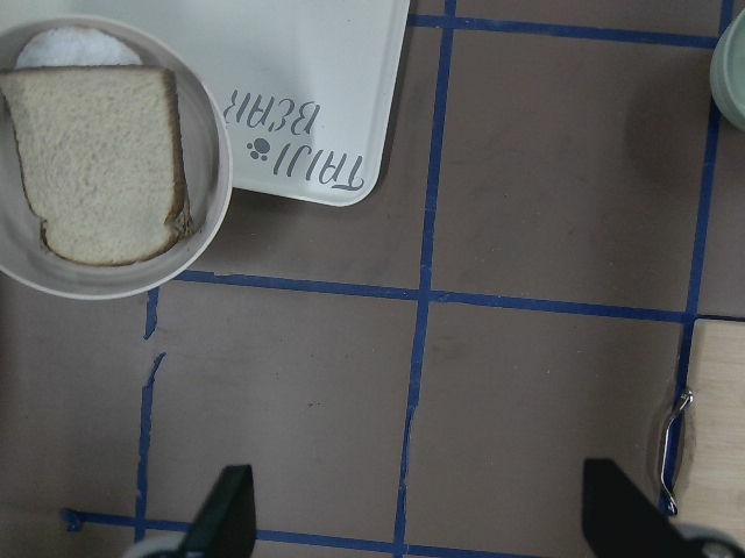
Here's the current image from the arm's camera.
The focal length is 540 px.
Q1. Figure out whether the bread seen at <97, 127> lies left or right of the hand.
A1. left

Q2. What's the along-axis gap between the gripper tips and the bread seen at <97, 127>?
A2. 239 mm

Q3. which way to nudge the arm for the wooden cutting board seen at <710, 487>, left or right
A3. right

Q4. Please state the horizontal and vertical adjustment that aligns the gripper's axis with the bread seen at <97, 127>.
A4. 209 mm to the left; 140 mm up

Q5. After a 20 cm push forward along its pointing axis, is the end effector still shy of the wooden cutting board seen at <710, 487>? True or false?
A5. true

